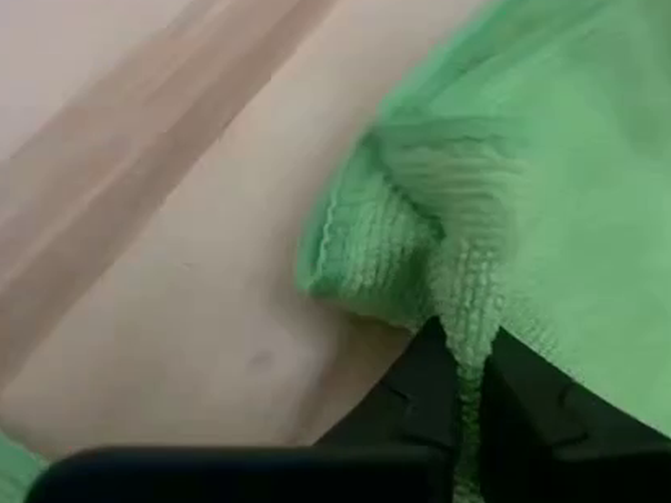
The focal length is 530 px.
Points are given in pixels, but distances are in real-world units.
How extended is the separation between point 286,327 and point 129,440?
32 mm

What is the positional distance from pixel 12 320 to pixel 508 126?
0.109 meters

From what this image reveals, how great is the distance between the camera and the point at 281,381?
10.2 centimetres

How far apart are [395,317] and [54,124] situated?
0.073 m

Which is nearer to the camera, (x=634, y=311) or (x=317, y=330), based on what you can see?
(x=317, y=330)

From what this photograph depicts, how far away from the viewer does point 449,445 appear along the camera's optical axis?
5.9 centimetres

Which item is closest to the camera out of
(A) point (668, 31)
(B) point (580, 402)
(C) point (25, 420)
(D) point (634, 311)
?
(B) point (580, 402)

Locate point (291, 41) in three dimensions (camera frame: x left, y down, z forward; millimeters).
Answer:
(10, -48, 122)

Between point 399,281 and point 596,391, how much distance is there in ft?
0.191

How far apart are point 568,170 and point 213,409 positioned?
0.103m

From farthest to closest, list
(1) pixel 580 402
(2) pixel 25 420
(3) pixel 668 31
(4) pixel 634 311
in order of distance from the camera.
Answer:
(3) pixel 668 31, (4) pixel 634 311, (2) pixel 25 420, (1) pixel 580 402

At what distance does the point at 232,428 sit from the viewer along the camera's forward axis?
3.82 inches

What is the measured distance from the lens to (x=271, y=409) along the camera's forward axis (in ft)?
0.328

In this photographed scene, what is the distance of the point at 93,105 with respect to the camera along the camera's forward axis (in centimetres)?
10.4

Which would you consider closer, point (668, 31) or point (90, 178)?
point (90, 178)

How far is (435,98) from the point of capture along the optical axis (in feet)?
0.413

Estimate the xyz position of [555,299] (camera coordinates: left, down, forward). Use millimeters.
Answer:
(-53, 12, 122)

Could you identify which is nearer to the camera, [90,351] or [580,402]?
[580,402]

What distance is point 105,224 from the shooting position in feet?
0.325

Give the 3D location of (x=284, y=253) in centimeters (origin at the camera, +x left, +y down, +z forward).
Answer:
(1.0, 0.0, 10.8)

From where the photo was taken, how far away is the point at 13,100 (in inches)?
3.91

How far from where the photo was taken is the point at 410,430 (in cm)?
6.0

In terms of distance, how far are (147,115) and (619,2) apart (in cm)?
13.9
